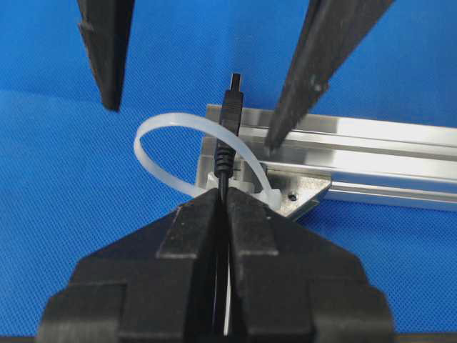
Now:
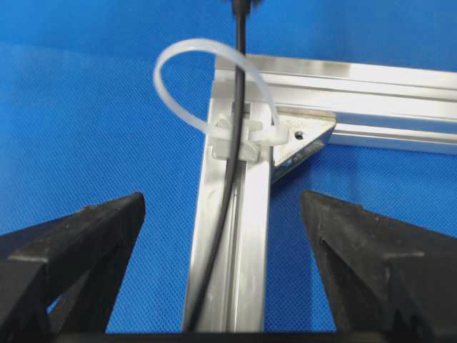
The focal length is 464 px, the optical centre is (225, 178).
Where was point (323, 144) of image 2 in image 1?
[318, 201]
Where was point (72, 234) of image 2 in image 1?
on the gripper
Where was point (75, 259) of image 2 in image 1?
on the gripper
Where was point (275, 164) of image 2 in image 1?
hidden
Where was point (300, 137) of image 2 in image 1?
[294, 197]
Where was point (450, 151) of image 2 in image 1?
[450, 209]
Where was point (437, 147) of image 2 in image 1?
[437, 205]
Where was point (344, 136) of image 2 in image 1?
[340, 193]
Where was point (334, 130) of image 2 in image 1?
[329, 187]
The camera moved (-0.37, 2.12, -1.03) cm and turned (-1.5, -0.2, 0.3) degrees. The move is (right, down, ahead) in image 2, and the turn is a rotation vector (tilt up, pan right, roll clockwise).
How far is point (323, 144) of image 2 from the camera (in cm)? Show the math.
Match in image 1: (318, 201)
Lens distortion: small
Without the rotation = (318, 201) rotated by (1.5, 0.2, -0.3) degrees = (320, 188)
Shift in y = 188 − 144 = 44 px
Pixels from centre = 188 − 178 = 10 px
Depth = (focal length × move down − pixels from centre × move ahead) ÷ shift = (464 × 2.12 − 10 × (-1.03)) ÷ 44 = (983.68 − (-10.3)) ÷ 44 = 993.98 ÷ 44 = 22.6 cm
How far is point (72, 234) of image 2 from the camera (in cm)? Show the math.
Match in image 1: it moves with the camera, so can't triangulate
Depth by eye ≈ 10.9 cm
